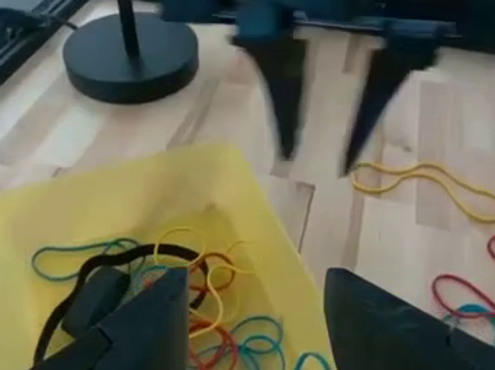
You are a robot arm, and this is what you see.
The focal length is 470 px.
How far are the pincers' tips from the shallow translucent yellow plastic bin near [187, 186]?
about 281 mm
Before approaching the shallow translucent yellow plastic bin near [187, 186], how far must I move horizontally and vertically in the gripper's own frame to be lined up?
left 34 mm; down 61 mm
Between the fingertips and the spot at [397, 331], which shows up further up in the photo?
the fingertips
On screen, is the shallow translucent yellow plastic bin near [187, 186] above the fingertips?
yes
